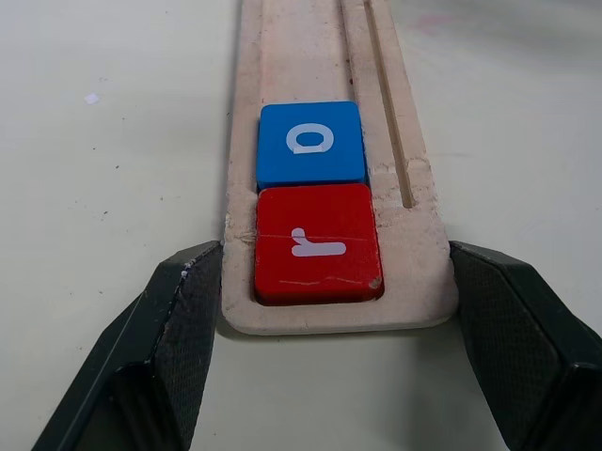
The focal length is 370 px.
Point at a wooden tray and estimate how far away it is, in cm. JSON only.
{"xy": [306, 51], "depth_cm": 14.2}
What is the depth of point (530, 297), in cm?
6.9
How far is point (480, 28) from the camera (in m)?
0.149
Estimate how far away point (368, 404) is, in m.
0.085
